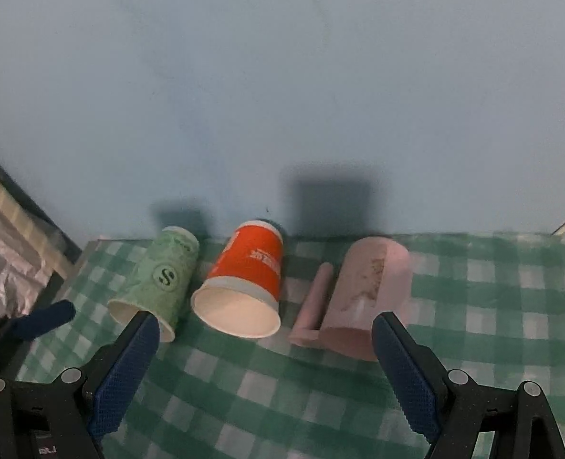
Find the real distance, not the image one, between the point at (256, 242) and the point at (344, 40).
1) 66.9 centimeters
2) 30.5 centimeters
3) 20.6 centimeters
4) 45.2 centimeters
3)
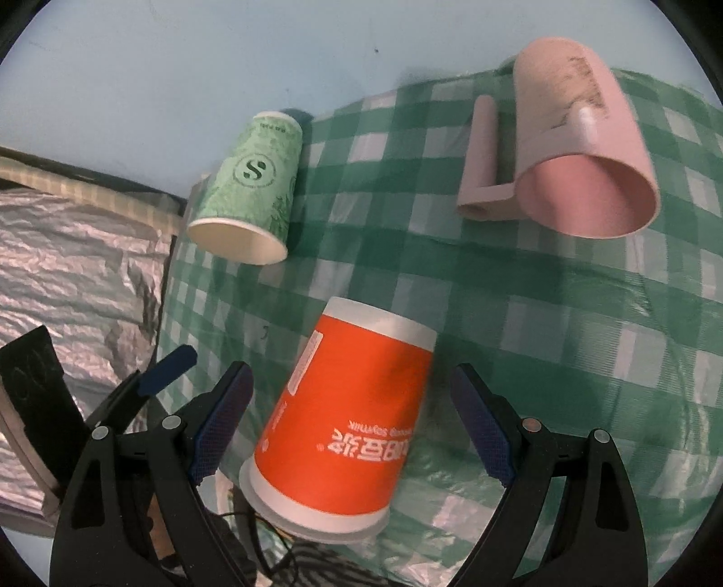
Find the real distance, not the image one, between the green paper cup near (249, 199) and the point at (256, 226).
2.2 centimeters
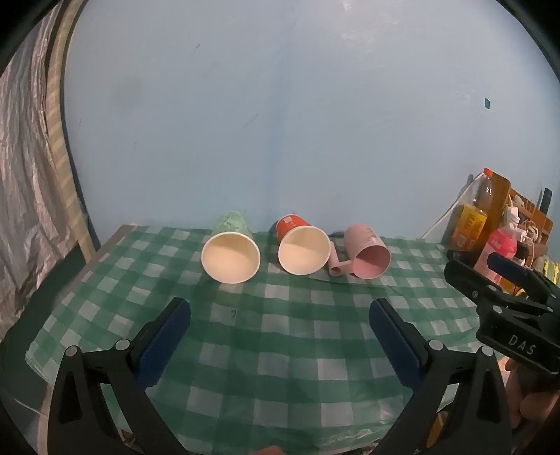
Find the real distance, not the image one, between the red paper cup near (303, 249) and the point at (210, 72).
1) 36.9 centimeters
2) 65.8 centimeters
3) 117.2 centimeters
1)
